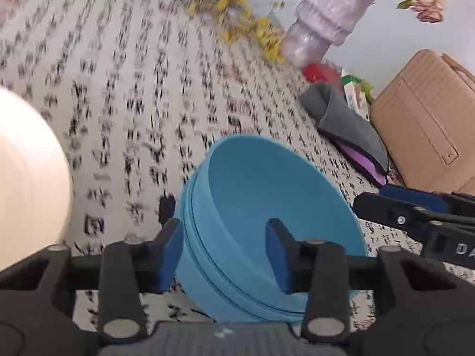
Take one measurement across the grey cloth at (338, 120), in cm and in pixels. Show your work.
True span ~ 21.4 cm
Opposite edges: (307, 88), (387, 172)
Apparent span = sqrt((387 - 307)**2 + (172 - 88)**2) = 116 px
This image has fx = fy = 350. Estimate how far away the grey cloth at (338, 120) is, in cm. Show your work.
Depth = focal length * true span / apparent span = 350 * 21.4 / 116 = 64.6 cm
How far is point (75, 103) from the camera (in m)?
0.345
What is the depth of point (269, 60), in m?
0.715
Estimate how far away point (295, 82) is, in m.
0.698
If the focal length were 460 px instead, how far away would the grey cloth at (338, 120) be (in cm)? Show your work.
Depth = focal length * true span / apparent span = 460 * 21.4 / 116 = 84.9 cm
